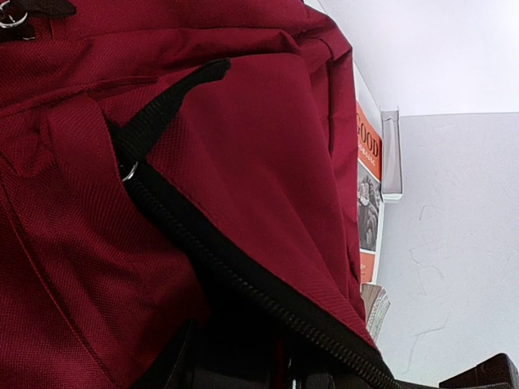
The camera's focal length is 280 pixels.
Input: How far is the bag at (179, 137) from the fingertips, broken down into sideways, up-down and forward-back? Answer in a sentence.
Output: It needs 26 mm left, 63 mm up and 29 mm forward.
Input: How far should the hand move laterally to line up with the orange book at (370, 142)? Tell me briefly.
Output: Something like 198 mm right.
Input: how far do the fingers have to go forward to get to the orange book
Tell me briefly.
Output: Roughly 367 mm.
